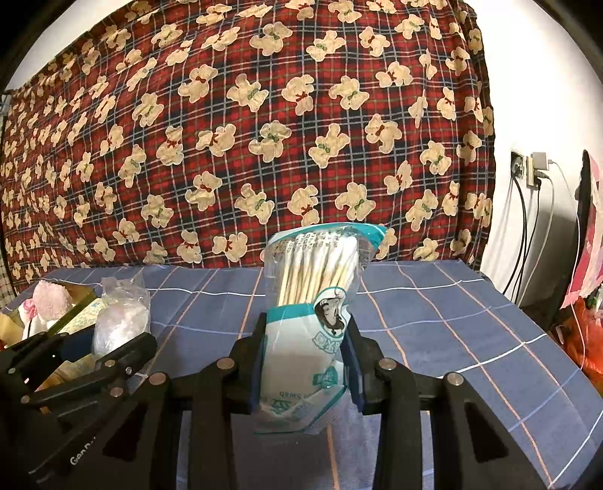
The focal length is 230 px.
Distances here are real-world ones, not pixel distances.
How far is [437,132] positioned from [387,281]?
325 millimetres

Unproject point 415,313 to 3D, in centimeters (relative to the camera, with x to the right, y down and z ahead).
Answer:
(15.5, 7.4, 29.0)

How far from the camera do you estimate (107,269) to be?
412 mm

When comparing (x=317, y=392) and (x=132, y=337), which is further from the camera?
(x=132, y=337)

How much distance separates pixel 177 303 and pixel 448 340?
0.380 meters

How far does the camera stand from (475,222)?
0.402 metres

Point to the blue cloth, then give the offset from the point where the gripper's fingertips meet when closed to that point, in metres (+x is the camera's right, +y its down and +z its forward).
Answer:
(452, 320), offset (0.202, 0.048, 0.134)

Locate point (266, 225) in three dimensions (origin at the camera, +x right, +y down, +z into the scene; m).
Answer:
(-0.071, -0.063, 0.426)

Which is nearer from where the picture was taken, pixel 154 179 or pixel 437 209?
pixel 154 179

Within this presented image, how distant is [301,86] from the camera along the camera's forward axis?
321 millimetres

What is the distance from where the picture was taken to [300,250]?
0.114 metres

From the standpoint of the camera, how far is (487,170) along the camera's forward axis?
1.163ft

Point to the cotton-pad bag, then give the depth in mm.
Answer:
[120, 320], 120 mm

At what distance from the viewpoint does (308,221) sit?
16.79 inches

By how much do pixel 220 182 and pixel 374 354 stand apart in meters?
0.385

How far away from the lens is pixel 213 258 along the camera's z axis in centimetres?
44.4

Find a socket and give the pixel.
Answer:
[528,169]

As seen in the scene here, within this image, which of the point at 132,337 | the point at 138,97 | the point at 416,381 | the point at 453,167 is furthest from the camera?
the point at 453,167

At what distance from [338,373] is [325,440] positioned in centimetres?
10.7

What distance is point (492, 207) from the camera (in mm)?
388
